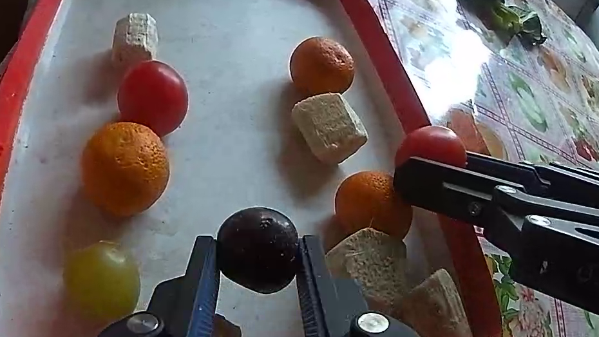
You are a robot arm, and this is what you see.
In image terms, the vertical direction the square chunk at column 330, row 127 must move to reach the small chunk at column 134, row 38 is up.
Horizontal move in the image needed to bring the square chunk at column 330, row 127 to the yellow-green fruit at column 100, row 280: left.
For the yellow-green fruit at column 100, row 280 versus the small chunk at column 134, row 38 in the camera frame, the vertical direction is down.
If the robot picked up the dark plum, it would carry it to the small chunk at column 134, row 38 by moving it to the left in the frame.
toward the yellow-green fruit at column 100, row 280, the camera-relative depth direction for the small chunk at column 134, row 38: closer
The vertical direction in the picture that takes the dark plum to the small chunk at column 134, row 38 is up.
